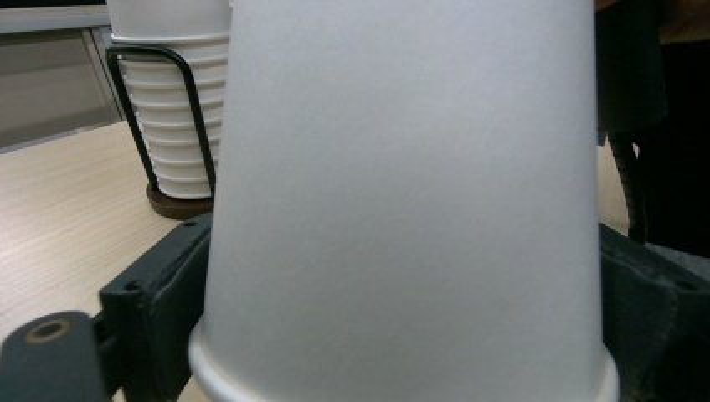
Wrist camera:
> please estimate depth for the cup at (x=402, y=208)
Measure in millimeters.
About 51 mm.
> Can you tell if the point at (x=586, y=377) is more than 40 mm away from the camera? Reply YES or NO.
YES.
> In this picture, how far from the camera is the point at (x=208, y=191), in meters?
About 0.291 m.
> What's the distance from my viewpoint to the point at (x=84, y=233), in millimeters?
About 281 mm.
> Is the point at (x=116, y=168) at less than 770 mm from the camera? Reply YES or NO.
YES.
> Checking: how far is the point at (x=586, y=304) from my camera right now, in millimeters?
About 61 mm.
